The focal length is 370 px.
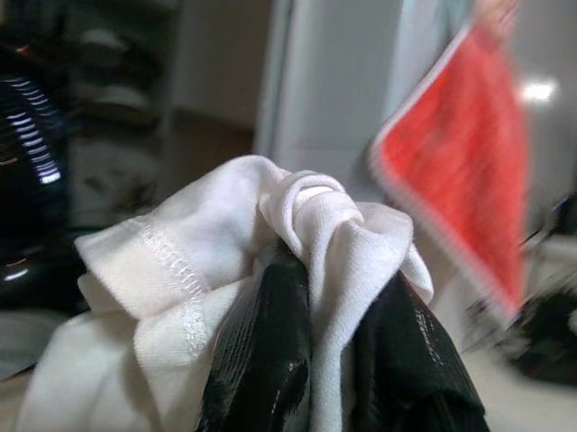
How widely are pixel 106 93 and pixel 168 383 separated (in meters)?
0.953

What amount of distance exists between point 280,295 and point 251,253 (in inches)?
1.78

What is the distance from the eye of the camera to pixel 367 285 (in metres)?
0.063

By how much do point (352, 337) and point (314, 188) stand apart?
0.042 m

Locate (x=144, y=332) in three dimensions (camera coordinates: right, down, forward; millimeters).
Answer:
(-33, 27, 83)

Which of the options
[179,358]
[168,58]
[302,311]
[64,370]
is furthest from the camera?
[168,58]

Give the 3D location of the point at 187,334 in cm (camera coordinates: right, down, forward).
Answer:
(-2.3, 2.6, 8.1)

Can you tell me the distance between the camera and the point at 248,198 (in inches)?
4.32

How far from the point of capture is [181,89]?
826 mm

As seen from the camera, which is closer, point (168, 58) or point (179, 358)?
point (179, 358)

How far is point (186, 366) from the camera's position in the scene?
0.260 ft

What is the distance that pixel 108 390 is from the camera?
0.099m

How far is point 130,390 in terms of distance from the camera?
0.094 meters

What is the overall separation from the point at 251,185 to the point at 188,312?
44 millimetres

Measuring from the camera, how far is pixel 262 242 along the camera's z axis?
10.7 centimetres

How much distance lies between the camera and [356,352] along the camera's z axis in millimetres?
61

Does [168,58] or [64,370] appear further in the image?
[168,58]
